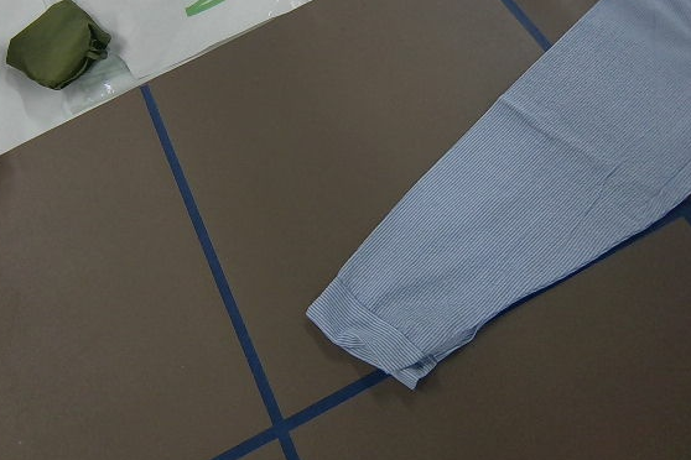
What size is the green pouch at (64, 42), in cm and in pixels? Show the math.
True span: about 11.5 cm
Opposite edges: (26, 74), (93, 19)
Span in pixels = sqrt((93 - 26)^2 + (74 - 19)^2) = 87 px
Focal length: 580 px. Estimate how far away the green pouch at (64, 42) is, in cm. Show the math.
Distance = focal length * true span / span in pixels = 580 * 11.5 / 87 = 76.7 cm
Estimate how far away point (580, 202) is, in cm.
52.6
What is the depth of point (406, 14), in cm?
64.2
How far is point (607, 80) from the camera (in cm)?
57.0
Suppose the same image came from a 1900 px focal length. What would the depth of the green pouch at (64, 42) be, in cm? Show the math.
Distance = focal length * true span / span in pixels = 1900 * 11.5 / 87 = 251.1 cm
